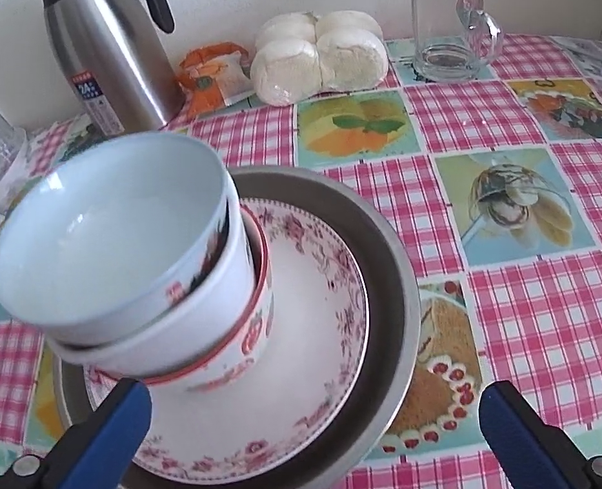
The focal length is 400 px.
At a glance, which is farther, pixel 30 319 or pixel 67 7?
pixel 67 7

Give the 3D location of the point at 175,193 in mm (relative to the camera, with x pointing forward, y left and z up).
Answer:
(180, 59, 24)

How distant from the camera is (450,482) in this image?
18.6cm

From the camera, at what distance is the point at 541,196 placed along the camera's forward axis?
0.29 m

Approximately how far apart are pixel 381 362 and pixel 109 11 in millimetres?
440

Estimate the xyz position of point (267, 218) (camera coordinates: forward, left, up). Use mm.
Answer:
(264, 22, 17)

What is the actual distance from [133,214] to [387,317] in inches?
5.42

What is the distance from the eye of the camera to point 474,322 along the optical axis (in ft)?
0.80

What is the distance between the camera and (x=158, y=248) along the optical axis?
0.16 metres

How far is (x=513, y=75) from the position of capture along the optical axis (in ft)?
1.31

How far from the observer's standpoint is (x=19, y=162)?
52.9 cm

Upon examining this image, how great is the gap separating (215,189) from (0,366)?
1.104 ft

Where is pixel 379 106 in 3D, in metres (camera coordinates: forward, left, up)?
(0.393, -0.082, 0.145)

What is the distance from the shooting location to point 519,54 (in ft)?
1.38

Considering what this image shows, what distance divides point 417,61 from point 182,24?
0.34 metres

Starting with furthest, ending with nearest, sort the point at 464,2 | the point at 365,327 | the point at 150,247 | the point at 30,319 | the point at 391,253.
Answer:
the point at 464,2, the point at 391,253, the point at 365,327, the point at 150,247, the point at 30,319

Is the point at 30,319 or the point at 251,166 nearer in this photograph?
the point at 30,319

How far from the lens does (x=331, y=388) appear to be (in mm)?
194

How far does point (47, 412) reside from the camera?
0.26m

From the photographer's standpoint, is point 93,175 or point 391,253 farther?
point 391,253

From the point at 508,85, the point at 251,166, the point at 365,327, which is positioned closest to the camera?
the point at 365,327

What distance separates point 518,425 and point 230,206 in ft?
0.41

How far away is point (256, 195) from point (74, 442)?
219mm
